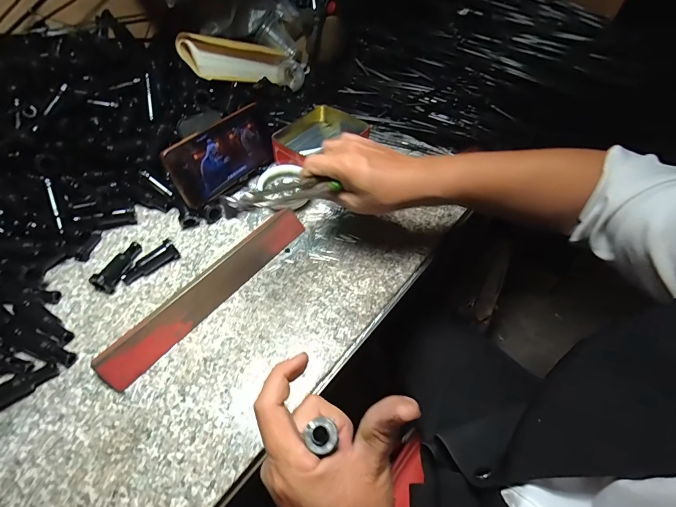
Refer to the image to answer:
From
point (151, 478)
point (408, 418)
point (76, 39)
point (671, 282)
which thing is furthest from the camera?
point (76, 39)

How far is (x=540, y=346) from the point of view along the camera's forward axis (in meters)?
1.217

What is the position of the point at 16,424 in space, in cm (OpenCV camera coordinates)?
(-28.4, 15.2, 30.7)

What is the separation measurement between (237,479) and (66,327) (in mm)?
243

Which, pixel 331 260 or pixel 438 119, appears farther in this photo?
pixel 438 119

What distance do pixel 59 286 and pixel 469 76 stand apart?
2.167 feet

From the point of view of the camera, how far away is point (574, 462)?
0.208 meters

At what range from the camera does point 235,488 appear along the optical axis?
0.925 feet

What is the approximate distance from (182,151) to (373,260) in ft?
0.865

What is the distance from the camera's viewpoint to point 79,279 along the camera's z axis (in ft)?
1.320

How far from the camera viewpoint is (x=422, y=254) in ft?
1.415

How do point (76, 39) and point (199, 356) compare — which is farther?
point (76, 39)

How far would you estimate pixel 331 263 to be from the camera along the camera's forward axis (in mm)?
421

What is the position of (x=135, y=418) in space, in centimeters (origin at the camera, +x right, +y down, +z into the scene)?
(-18.1, 14.7, 31.1)

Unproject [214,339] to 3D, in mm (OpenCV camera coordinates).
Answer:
(-128, 88, 358)

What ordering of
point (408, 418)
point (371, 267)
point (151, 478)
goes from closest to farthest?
point (408, 418) → point (151, 478) → point (371, 267)

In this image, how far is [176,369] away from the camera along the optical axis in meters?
0.338

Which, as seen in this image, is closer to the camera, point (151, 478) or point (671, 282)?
point (671, 282)

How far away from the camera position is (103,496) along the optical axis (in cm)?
27.6

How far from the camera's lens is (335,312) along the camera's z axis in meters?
0.379

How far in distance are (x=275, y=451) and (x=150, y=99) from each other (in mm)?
489

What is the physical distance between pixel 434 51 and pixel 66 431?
70.9 cm

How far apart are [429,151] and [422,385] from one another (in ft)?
1.171
